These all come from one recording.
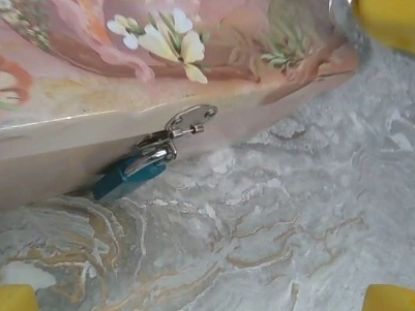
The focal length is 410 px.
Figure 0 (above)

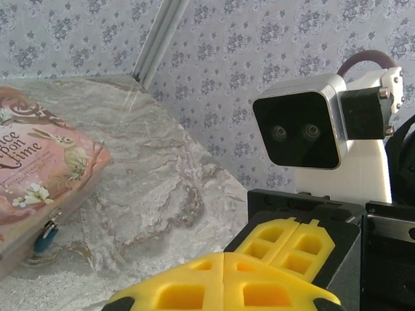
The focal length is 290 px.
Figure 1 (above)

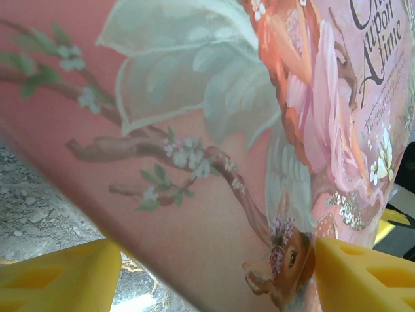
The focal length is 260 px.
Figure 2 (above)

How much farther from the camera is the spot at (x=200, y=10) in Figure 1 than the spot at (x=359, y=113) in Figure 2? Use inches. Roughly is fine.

23

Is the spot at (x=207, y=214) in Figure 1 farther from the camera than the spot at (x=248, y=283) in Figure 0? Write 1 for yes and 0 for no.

1

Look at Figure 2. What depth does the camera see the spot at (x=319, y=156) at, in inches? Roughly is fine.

4

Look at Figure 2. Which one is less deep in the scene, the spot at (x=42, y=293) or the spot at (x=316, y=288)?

spot at (x=42, y=293)

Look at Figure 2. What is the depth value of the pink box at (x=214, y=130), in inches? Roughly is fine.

2

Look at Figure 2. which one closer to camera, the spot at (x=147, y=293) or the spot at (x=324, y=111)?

spot at (x=324, y=111)

